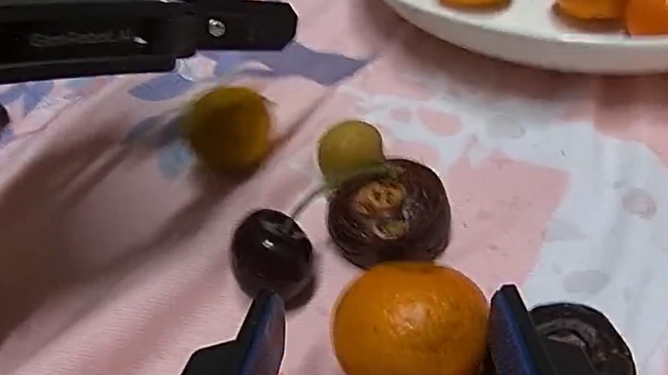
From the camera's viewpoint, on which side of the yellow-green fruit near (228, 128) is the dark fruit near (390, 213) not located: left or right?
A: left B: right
A
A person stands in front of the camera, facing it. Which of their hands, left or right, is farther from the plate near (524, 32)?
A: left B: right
B
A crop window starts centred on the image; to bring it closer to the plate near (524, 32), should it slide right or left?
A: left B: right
B
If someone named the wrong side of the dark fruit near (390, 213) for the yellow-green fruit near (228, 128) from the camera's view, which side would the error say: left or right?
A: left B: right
B
